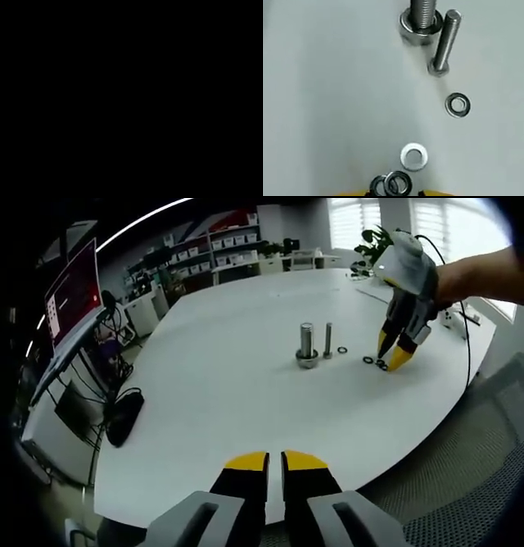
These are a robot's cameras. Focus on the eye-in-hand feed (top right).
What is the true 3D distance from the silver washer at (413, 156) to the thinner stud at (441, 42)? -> About 3.1 inches.
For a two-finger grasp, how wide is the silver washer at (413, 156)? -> About 0.8 inches.
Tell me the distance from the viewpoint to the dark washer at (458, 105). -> About 5.5 inches.
